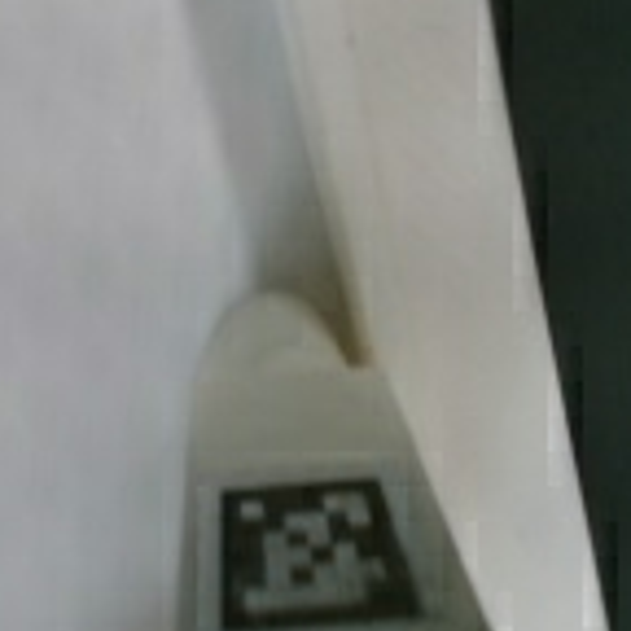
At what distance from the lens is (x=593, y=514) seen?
0.506ft

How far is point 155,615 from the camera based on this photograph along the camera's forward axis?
140mm

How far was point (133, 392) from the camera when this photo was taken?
0.134 m

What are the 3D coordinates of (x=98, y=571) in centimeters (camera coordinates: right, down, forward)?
(-4.4, 2.9, 13.7)

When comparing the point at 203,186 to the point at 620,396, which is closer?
the point at 203,186

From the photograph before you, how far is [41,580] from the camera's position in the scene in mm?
136

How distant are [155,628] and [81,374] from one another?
34 millimetres

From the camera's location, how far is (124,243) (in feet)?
0.427

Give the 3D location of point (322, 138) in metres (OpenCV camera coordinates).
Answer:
(0.001, -0.019, 0.131)

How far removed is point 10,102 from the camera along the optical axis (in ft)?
0.406

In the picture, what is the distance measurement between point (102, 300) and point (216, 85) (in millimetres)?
32

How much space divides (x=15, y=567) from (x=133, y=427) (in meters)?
0.029

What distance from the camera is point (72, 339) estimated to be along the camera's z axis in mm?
131

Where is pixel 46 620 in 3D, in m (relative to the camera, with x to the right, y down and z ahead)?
(-0.055, 0.035, 0.137)

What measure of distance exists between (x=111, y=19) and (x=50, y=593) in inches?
2.56

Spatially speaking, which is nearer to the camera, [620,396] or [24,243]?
[24,243]

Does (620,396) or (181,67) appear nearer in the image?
(181,67)

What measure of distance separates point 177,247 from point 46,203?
0.025 meters

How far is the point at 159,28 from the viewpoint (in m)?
0.126

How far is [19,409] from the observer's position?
13.1cm
